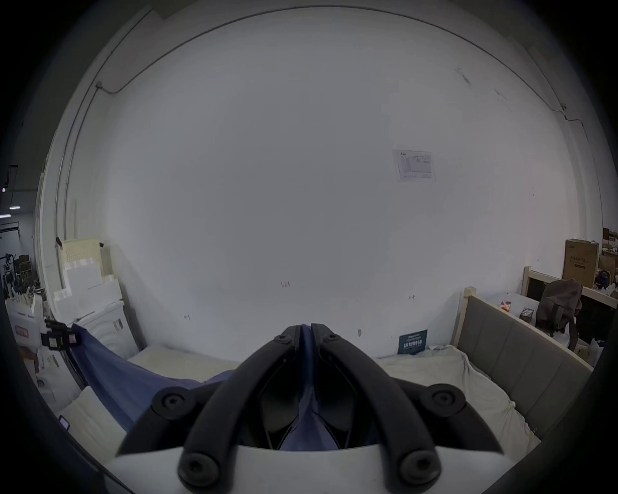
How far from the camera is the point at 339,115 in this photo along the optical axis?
0.693 m

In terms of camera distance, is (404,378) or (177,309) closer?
(404,378)

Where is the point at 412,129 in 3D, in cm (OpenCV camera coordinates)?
(50.4, -57.8, 68.5)

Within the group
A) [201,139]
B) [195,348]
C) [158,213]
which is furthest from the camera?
[195,348]

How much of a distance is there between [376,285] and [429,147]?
72.7 centimetres

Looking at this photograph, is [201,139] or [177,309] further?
[177,309]

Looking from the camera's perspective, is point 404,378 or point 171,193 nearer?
point 404,378

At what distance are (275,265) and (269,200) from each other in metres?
0.278

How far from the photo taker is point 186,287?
2.625 ft

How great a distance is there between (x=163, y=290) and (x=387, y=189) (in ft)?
4.180

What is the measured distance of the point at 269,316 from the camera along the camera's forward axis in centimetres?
79.3

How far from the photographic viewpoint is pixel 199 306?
0.806 meters

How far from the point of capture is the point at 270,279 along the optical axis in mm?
778

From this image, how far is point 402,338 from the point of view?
0.782 metres

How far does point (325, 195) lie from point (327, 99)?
0.488 metres

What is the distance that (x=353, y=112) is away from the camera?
688mm

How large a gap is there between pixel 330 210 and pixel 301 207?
4.63 inches

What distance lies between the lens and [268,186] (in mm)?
740

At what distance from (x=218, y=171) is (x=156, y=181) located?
0.433 m

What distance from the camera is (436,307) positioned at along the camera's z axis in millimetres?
763

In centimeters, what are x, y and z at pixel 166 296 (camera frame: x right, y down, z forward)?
(-81.1, 27.8, 81.4)

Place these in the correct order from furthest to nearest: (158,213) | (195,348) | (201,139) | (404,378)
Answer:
(195,348) > (158,213) > (201,139) > (404,378)

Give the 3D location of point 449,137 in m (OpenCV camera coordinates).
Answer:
(0.752, -0.594, 0.674)
